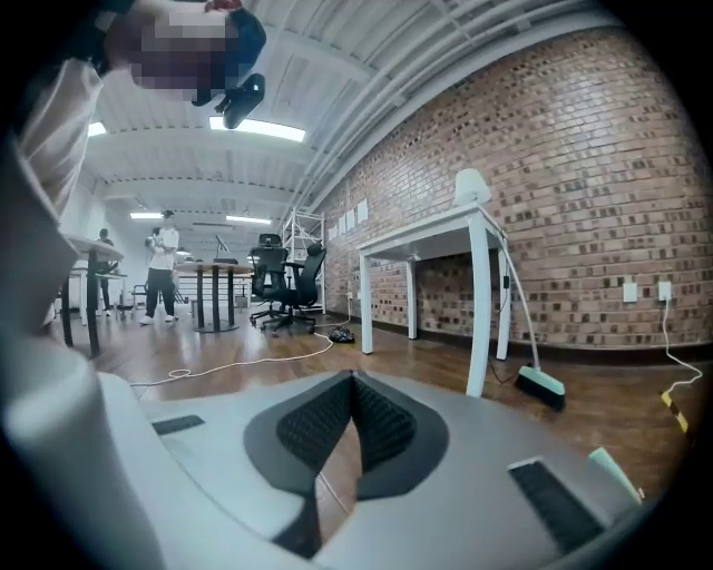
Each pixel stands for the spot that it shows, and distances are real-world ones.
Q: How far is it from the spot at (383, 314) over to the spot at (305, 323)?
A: 100 centimetres.
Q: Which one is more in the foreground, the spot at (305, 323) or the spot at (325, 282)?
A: The spot at (305, 323).
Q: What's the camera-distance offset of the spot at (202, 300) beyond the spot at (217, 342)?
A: 39 centimetres.
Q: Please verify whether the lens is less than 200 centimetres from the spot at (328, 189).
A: No.
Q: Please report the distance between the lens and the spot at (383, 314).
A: 174 centimetres.
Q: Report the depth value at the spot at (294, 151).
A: 220 centimetres.
